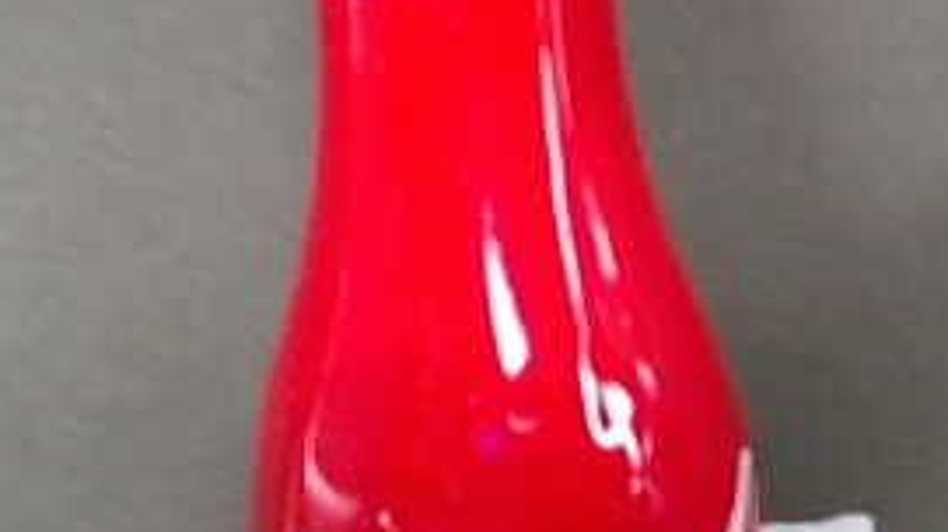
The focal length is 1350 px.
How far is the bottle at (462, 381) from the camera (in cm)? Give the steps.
True size ~ 3.9 cm
Opposite edges: (271, 381), (729, 381)
Size in pixels = 729 - 271 = 458 px
Distance from the camera = focal length * true size / size in pixels = 1350 * 3.9 / 458 = 11.5 cm
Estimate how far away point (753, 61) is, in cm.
15.6
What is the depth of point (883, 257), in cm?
16.1
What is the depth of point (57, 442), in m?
0.163
